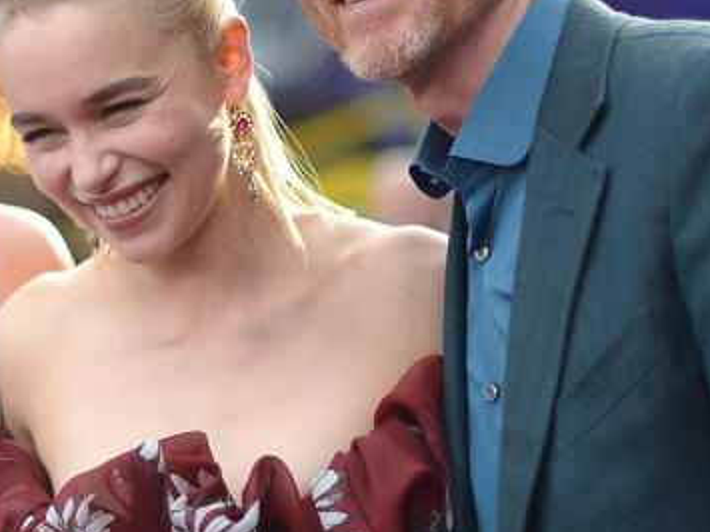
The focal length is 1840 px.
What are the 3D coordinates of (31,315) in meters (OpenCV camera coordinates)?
(-0.48, 0.07, 2.69)

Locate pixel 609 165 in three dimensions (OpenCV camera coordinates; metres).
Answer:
(0.26, -0.11, 1.96)

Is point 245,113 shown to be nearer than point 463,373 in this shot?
No

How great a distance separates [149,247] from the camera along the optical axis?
8.00ft

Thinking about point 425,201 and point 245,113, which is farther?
point 425,201

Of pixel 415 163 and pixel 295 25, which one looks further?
pixel 295 25

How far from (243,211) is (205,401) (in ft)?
0.99

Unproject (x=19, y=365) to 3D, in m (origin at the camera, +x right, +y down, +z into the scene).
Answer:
(-0.49, 0.15, 2.68)

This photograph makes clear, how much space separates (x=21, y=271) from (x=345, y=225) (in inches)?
20.4

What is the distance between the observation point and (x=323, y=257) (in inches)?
105

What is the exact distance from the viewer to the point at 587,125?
2.00 metres

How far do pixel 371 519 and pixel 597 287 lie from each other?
0.53 meters

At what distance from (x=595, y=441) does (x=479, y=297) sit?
0.31 metres

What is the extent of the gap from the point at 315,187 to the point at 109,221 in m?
0.61

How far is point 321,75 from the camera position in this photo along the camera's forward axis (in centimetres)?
1395

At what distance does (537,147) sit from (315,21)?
0.39 metres

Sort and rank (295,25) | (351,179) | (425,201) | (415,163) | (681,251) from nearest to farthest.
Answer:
(681,251), (415,163), (425,201), (295,25), (351,179)

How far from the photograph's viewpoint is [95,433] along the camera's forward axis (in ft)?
8.38

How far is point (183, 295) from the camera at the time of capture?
2649mm

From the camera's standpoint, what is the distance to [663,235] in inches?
74.0

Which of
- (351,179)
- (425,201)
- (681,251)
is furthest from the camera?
(351,179)

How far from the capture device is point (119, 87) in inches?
95.2

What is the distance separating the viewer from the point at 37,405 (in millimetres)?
2650
